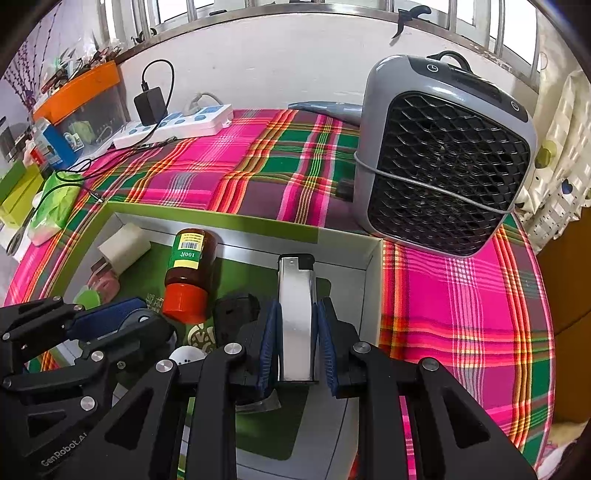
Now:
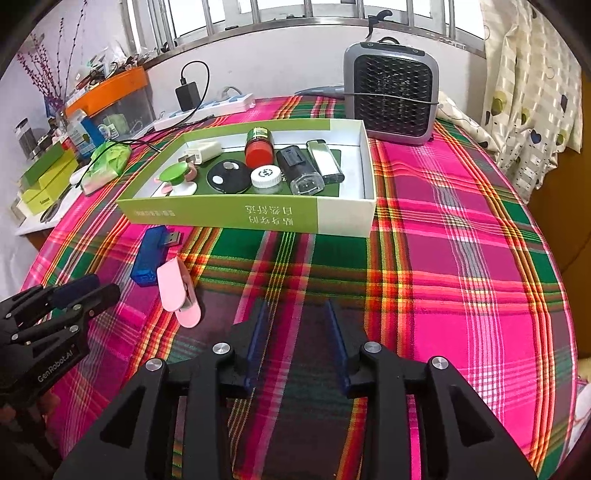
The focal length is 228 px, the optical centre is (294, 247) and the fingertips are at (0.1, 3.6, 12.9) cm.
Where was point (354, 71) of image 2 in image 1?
[387, 121]
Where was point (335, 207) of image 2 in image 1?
out of view
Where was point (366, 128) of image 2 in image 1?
[385, 232]
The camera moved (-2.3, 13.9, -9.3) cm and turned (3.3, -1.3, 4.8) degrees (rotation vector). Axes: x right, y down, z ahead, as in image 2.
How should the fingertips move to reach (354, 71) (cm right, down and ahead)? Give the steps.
In image 1: (387, 121)
Lens distortion: too large to triangulate
Depth by eye: about 19.4 cm
Right of the camera: about 6.8 cm
Down from the camera: about -20.1 cm
From the fingertips = (right, down, depth) - fingertips = (6.8, -20.1, 19.4) - (0.1, 3.6, 12.9) = (6.7, -23.7, 6.5) cm
Between the fingers? no
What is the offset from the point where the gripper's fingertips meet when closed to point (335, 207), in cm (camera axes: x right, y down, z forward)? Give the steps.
In image 1: out of view, so can't triangulate
Depth by eye: about 14.0 cm
Right of the camera = (x - centre x) * depth / focal length = (335 - 294) * 14.0 / 228 = 2.5 cm
Down from the camera = (y - centre y) * depth / focal length = (207 - 247) * 14.0 / 228 = -2.5 cm
From the fingertips = (right, down, depth) - fingertips = (2.5, -2.5, 14.0) - (0.1, 3.6, 12.9) = (2.4, -6.1, 1.1) cm
Between the fingers? no
